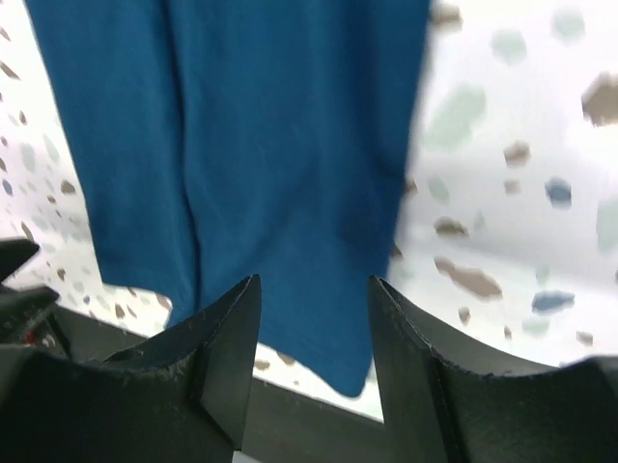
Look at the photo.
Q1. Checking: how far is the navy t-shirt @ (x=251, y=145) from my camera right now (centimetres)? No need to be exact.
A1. 18

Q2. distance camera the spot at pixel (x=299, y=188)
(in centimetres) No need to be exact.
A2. 18

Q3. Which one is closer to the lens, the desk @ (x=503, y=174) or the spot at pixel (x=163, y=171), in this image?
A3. desk @ (x=503, y=174)

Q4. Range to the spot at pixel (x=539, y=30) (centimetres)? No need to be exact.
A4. 12

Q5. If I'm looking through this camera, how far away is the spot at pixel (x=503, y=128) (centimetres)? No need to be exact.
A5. 13

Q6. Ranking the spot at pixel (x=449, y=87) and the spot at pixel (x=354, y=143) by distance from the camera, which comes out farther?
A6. spot at pixel (x=354, y=143)

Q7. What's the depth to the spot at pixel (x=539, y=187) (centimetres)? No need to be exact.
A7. 14

